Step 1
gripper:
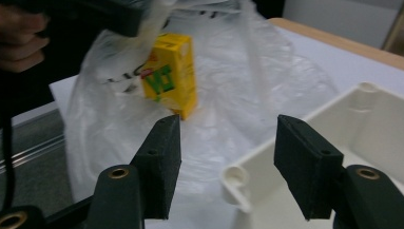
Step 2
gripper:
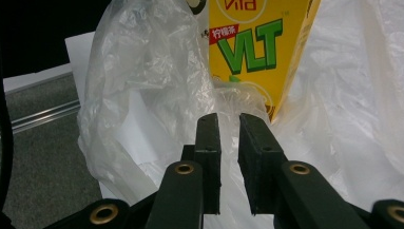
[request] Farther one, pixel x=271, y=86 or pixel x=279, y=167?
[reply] Checking pixel x=271, y=86 against pixel x=279, y=167, the farther from the camera turns out to be pixel x=271, y=86.
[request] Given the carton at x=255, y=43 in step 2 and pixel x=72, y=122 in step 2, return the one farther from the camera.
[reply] Between the carton at x=255, y=43 in step 2 and pixel x=72, y=122 in step 2, the object deeper in the scene is pixel x=72, y=122 in step 2.
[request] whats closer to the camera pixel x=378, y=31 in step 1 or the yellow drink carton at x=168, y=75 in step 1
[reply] Of pixel x=378, y=31 in step 1 and the yellow drink carton at x=168, y=75 in step 1, nearest the camera position is the yellow drink carton at x=168, y=75 in step 1.
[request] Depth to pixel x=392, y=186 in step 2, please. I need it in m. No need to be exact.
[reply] The distance between the lens and pixel x=392, y=186 in step 2 is 0.15 m.
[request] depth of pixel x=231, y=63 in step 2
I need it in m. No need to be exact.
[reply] The scene depth at pixel x=231, y=63 in step 2 is 0.18 m.
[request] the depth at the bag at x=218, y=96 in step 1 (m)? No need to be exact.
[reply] The bag at x=218, y=96 in step 1 lies at roughly 0.35 m from the camera.
